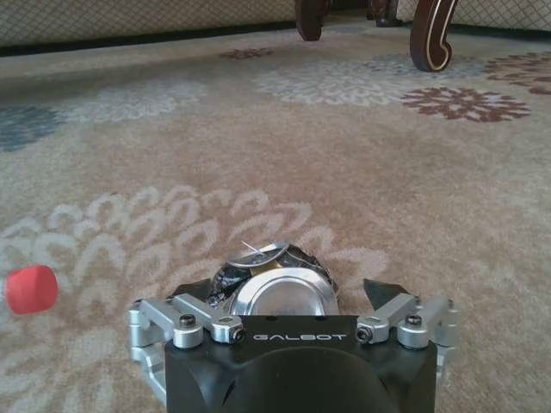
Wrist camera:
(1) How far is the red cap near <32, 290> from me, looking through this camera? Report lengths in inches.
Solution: I'd estimate 8.6 in.
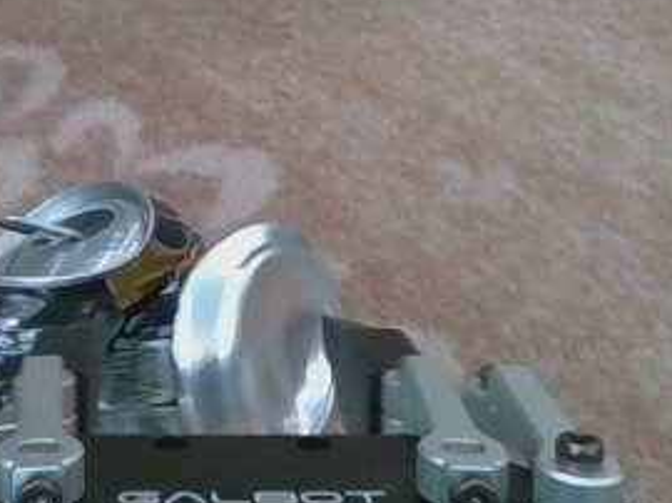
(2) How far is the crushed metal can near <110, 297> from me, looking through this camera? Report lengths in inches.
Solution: I'd estimate 8.7 in.
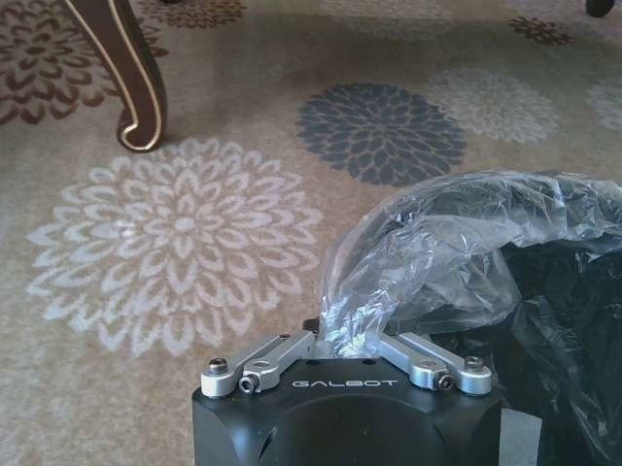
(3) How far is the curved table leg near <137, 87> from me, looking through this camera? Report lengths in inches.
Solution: I'd estimate 24.9 in.
